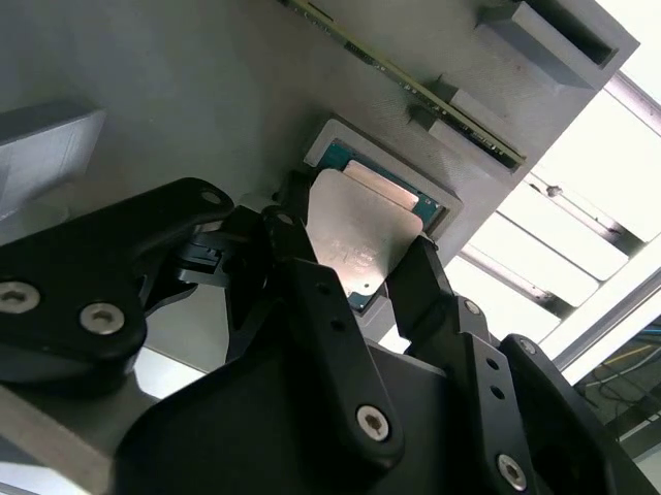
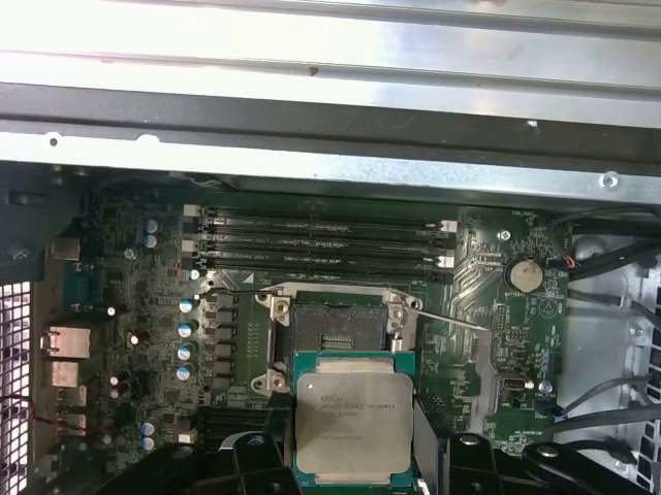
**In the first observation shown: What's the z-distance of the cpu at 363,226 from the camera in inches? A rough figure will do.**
around 6 inches

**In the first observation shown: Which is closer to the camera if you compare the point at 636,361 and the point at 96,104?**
the point at 96,104

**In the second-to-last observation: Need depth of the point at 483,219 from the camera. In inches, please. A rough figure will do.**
around 6 inches

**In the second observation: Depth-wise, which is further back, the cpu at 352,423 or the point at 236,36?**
the point at 236,36

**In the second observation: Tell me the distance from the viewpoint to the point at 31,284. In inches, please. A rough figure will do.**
around 8 inches

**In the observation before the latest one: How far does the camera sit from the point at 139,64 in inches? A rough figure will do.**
around 5 inches

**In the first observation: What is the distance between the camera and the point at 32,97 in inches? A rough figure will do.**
around 6 inches

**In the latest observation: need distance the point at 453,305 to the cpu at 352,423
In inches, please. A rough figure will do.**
around 5 inches

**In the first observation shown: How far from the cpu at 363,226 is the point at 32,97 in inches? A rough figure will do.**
around 5 inches

